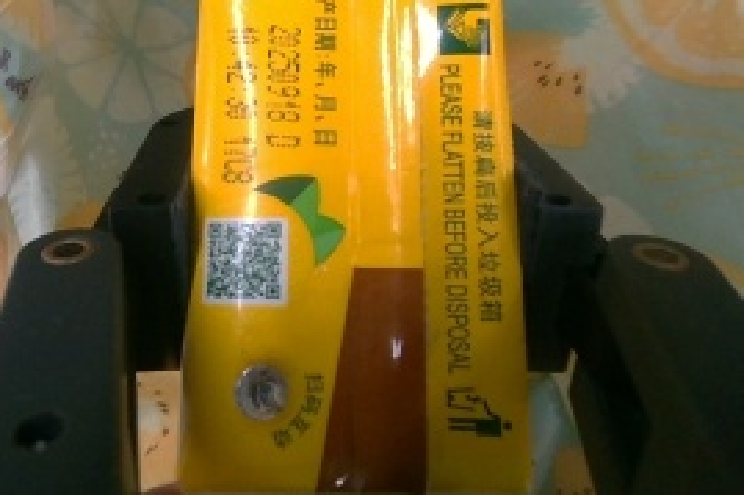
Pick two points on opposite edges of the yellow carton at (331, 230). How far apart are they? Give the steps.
True span ≈ 4.5 cm
Edge pixels: (197, 229), (515, 232)
Apparent span = √((515 − 197)² + (232 − 229)²) = 318 px
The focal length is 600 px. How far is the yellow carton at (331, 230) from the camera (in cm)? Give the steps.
Distance from the camera = focal length × true span / apparent span = 600 × 4.5 / 318 = 8.5 cm
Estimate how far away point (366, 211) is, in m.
0.086
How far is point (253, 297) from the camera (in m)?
0.084
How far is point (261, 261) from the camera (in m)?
0.085
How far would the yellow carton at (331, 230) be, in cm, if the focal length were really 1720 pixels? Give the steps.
Distance from the camera = focal length × true span / apparent span = 1720 × 4.5 / 318 = 24.3 cm
